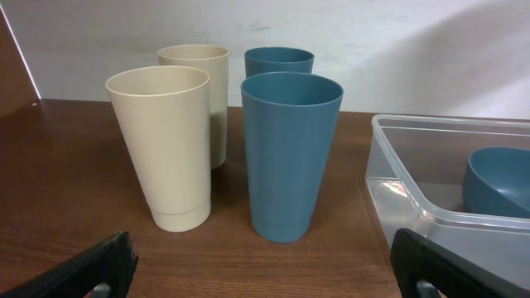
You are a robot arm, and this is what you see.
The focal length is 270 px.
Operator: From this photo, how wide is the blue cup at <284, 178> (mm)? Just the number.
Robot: 74
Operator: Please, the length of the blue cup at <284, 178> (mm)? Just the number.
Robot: 177
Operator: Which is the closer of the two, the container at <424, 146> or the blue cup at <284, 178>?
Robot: blue cup
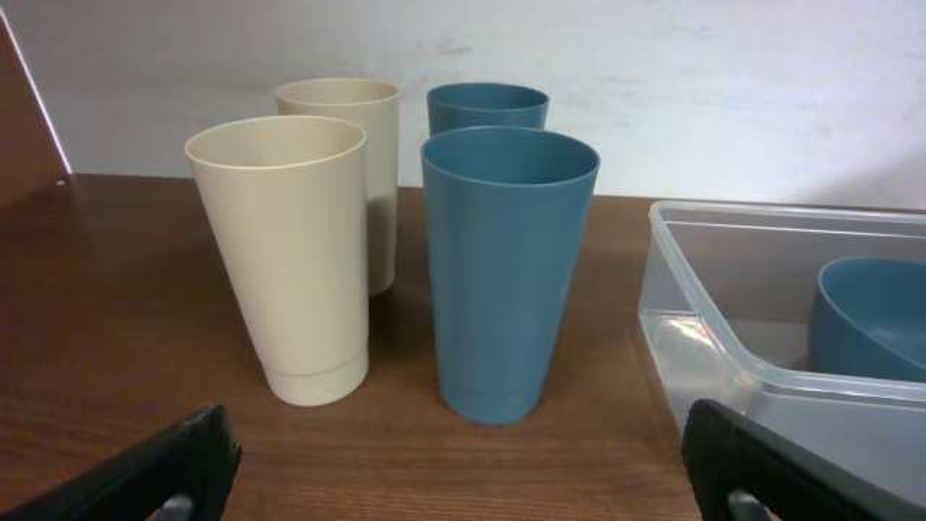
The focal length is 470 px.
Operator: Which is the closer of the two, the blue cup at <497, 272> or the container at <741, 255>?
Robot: blue cup
